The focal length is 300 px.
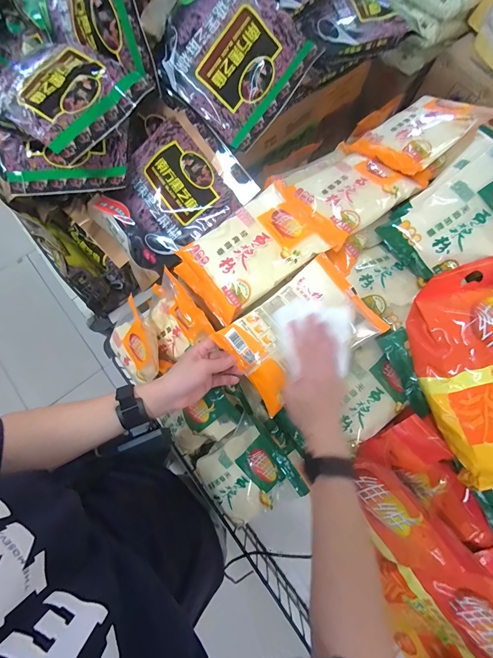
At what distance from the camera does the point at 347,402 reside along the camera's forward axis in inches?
19.64

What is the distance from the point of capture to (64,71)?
1.754 feet

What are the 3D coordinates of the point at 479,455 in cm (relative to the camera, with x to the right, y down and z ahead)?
(32.0, 17.4, 41.1)

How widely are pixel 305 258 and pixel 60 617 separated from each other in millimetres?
505

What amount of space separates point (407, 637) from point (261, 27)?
119.1 cm

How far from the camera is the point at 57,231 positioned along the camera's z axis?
0.713m

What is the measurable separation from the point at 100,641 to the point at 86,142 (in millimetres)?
651

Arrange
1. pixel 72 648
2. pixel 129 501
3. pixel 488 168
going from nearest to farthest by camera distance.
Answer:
pixel 72 648, pixel 129 501, pixel 488 168

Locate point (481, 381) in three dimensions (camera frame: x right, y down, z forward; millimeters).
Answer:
(350, 78, 446)

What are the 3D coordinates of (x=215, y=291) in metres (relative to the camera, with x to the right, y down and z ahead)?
(-0.053, -0.065, 0.516)

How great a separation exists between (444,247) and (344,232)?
0.549 feet

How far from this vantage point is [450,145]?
21.63 inches

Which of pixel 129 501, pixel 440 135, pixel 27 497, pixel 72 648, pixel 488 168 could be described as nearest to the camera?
pixel 72 648

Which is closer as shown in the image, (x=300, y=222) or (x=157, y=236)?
(x=300, y=222)

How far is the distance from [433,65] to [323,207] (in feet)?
1.881

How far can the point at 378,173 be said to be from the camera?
56.1 centimetres

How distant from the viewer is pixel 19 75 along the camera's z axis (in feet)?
1.772

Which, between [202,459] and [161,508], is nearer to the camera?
[161,508]

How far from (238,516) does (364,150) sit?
739 mm

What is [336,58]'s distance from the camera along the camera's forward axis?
63.4cm

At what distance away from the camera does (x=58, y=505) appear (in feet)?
1.088

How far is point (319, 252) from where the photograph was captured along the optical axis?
0.514 metres

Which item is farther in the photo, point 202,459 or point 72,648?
point 202,459
